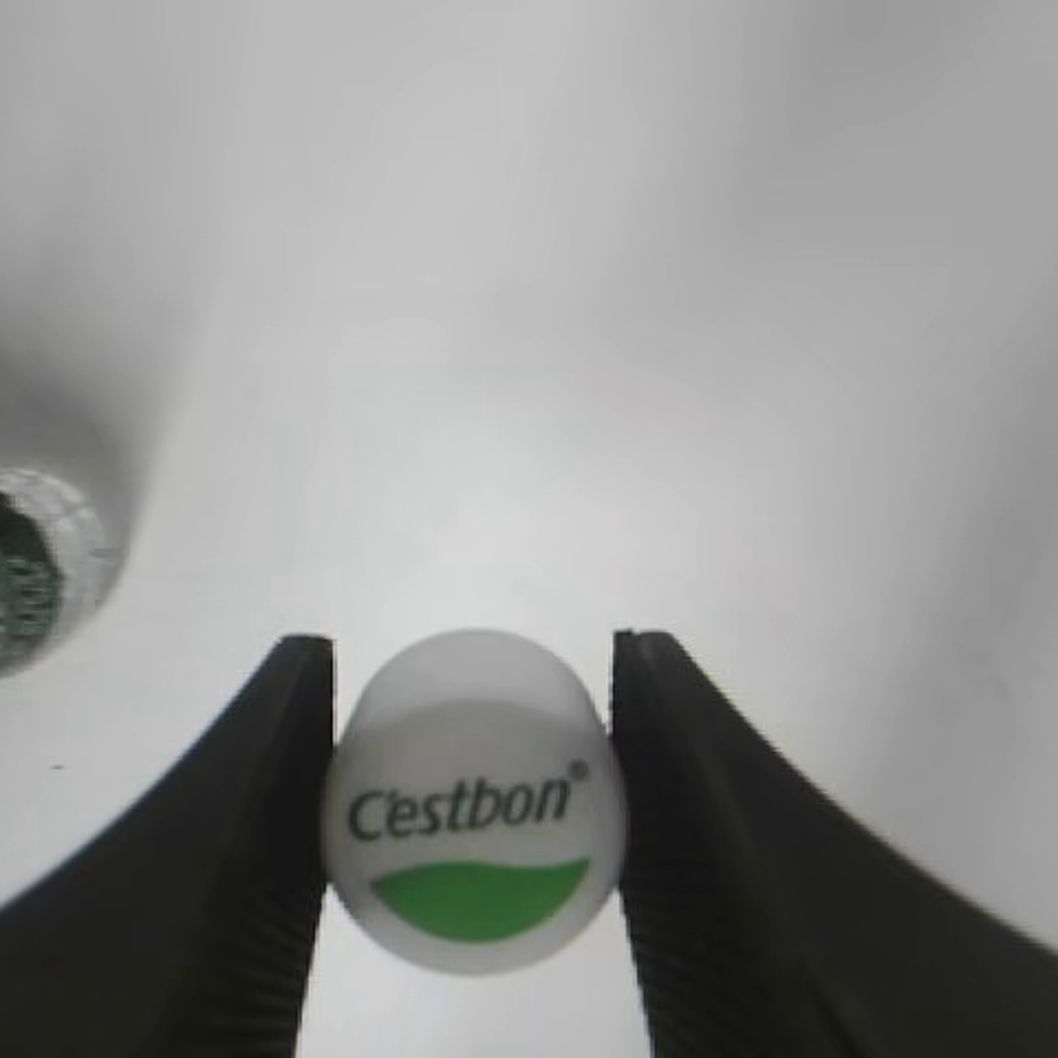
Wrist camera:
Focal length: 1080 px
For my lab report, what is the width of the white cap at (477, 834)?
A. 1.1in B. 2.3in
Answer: A. 1.1in
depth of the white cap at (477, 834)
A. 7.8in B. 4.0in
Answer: B. 4.0in
